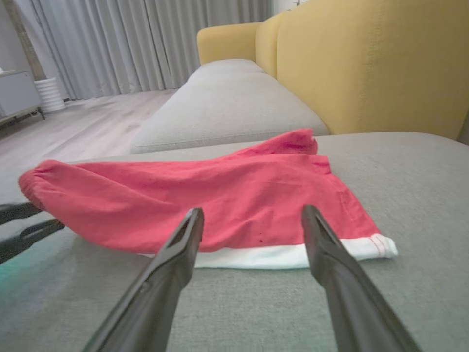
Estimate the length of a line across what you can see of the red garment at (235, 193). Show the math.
True size ~ 27.6 cm
Edges: (50, 213), (342, 182)
Apparent size = sqrt((342 - 50)**2 + (213 - 182)**2) = 294 px
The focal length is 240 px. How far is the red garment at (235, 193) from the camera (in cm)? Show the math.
Distance = focal length * true size / apparent size = 240 * 27.6 / 294 = 22.5 cm
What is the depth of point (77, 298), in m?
0.195
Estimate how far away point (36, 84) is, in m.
2.576
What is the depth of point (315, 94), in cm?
80.2
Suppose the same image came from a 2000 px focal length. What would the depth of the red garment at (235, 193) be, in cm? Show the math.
Distance = focal length * true size / apparent size = 2000 * 27.6 / 294 = 187.8 cm
